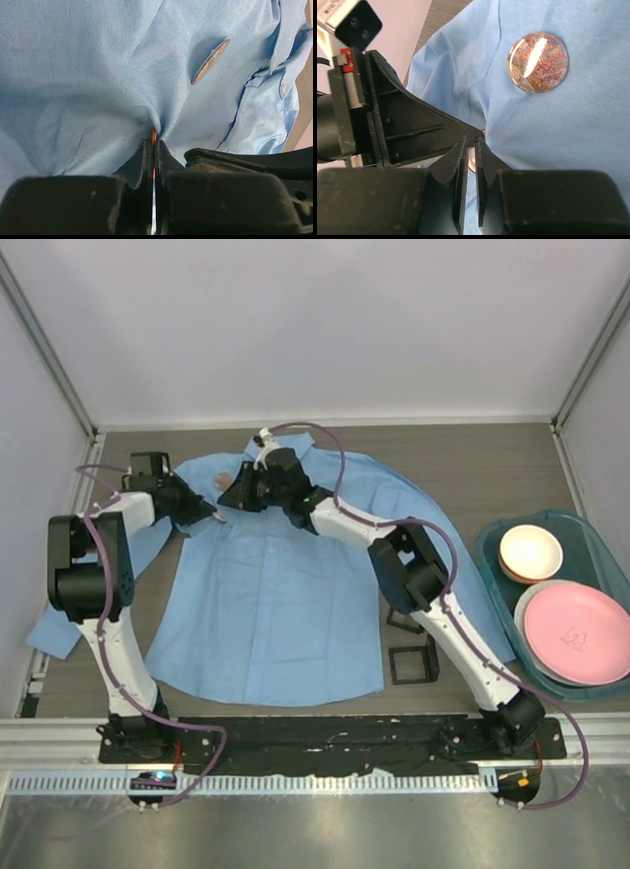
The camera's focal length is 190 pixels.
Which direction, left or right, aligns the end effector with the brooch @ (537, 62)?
right

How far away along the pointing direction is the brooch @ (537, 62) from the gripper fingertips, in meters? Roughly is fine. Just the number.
0.04

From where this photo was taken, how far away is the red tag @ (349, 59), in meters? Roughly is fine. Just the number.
0.14

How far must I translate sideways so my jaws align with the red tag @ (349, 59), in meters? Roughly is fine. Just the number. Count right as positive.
-0.09

